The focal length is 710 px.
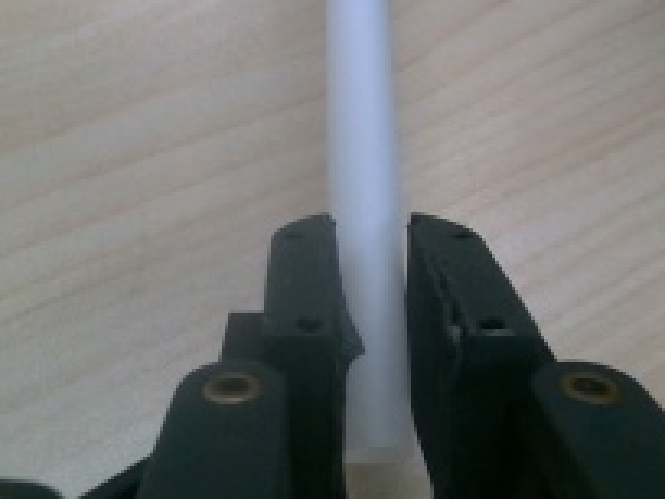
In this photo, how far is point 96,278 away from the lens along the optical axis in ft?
0.434

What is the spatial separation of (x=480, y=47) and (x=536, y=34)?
0.016 meters

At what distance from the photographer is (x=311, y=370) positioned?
78 mm

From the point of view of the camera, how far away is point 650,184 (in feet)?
0.522

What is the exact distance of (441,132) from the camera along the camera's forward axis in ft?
0.518

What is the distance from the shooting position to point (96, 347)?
0.127 meters

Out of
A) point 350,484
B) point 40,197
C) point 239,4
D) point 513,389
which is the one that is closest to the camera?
point 513,389

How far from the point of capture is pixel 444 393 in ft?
0.271

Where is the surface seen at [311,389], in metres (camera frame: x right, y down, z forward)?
(-0.002, 0.015, 0.079)

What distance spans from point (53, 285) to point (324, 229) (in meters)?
0.057

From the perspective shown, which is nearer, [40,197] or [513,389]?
[513,389]

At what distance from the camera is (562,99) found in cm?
16.7

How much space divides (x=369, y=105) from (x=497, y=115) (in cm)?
4.3

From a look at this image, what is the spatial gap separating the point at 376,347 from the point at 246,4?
0.101m

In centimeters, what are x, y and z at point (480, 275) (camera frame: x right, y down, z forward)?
(1.8, 0.3, 8.9)

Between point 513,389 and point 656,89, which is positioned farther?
point 656,89

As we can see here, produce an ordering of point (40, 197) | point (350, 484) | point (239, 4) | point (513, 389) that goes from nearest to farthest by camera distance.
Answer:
1. point (513, 389)
2. point (350, 484)
3. point (40, 197)
4. point (239, 4)

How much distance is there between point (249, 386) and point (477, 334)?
25 millimetres

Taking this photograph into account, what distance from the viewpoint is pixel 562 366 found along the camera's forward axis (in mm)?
77

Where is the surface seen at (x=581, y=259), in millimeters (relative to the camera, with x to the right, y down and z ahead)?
(51, 2, 148)

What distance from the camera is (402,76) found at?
0.163 m

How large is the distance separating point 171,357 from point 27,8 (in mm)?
91

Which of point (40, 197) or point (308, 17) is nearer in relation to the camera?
point (40, 197)
